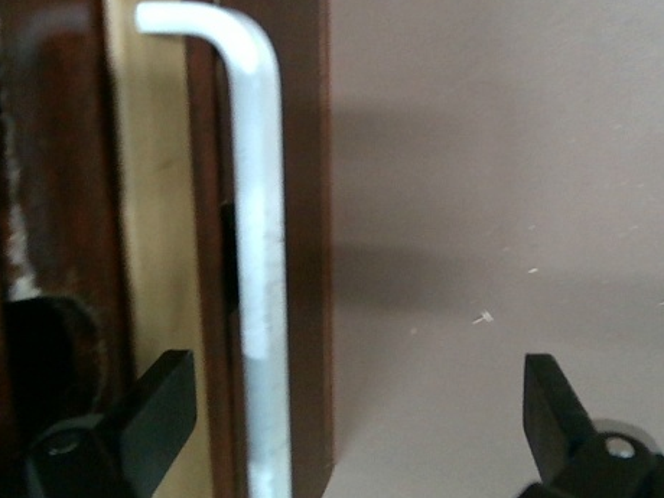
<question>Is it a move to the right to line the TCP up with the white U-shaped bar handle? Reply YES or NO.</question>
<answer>NO.</answer>
